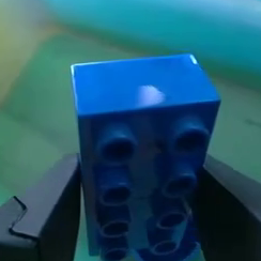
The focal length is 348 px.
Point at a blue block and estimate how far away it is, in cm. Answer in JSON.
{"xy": [145, 159], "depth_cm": 8.4}
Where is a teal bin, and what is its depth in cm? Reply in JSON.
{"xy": [21, 106], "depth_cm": 23.4}
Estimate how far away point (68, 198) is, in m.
0.08
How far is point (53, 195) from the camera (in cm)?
7.6
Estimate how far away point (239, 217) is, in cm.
7.1
